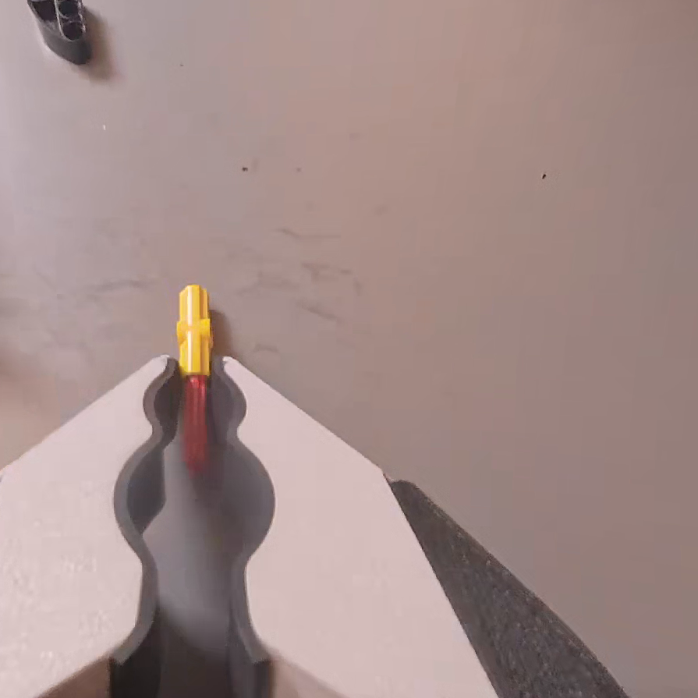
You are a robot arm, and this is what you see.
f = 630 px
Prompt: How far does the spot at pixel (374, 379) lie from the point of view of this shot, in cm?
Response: About 16.2 cm.

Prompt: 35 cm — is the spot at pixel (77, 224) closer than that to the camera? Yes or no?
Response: Yes.

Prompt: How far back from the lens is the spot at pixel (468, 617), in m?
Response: 0.077 m or so.

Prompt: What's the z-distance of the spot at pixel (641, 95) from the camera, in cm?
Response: Estimated at 20.9 cm.

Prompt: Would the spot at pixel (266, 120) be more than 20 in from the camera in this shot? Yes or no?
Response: No.

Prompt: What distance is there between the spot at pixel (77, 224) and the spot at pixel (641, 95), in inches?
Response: Approximately 6.3 in.

